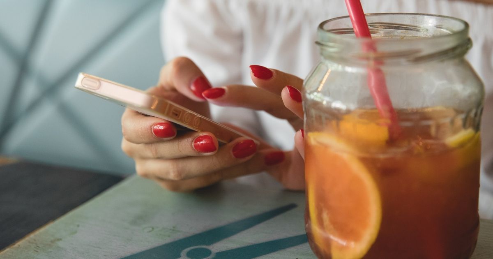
<question>Depth estimate for the smartphone at (153, 105), please. (in inches) No need to be exact.</question>
<answer>Depth: 16 inches.</answer>
<question>What's the z-distance of the point at (436, 67) from the camera (inches)? No need to be exact.</question>
<answer>15 inches.</answer>
<question>In this picture, how far from the camera is the point at (345, 86) (inches)? No need to be exact.</question>
<answer>The depth is 15 inches.</answer>
